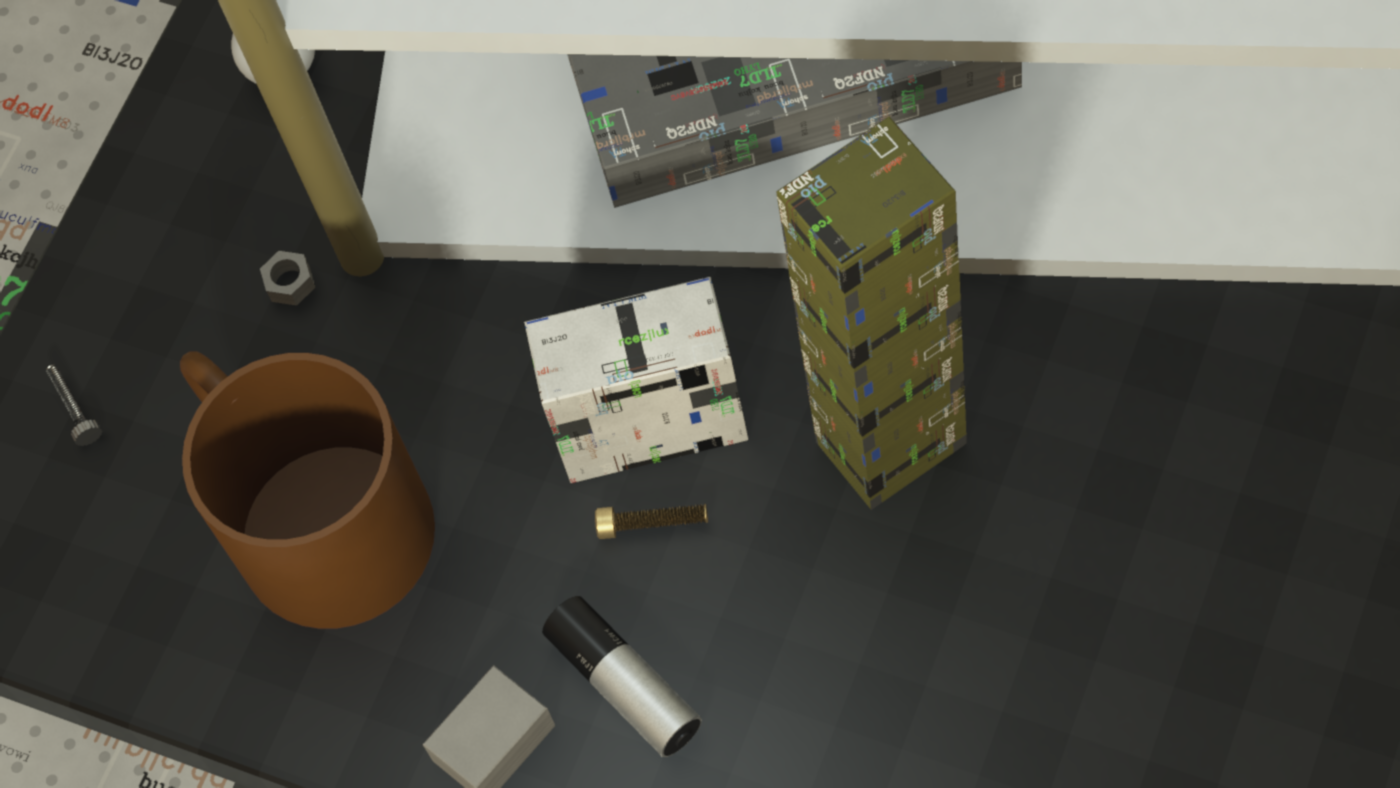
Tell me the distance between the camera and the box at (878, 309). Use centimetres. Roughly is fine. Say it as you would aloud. ninety-six centimetres
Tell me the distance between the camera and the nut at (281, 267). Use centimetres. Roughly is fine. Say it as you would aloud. one hundred seventeen centimetres
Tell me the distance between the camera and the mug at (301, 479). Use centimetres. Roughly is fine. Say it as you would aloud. one hundred thirteen centimetres
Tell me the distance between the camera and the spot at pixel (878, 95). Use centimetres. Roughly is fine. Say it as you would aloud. one hundred fourteen centimetres
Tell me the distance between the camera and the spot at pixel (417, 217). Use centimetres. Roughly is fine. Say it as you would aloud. one hundred seventeen centimetres
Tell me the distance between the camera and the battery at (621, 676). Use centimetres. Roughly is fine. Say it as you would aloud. one hundred six centimetres
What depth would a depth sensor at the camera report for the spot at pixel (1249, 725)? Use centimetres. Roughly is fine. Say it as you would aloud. one hundred five centimetres
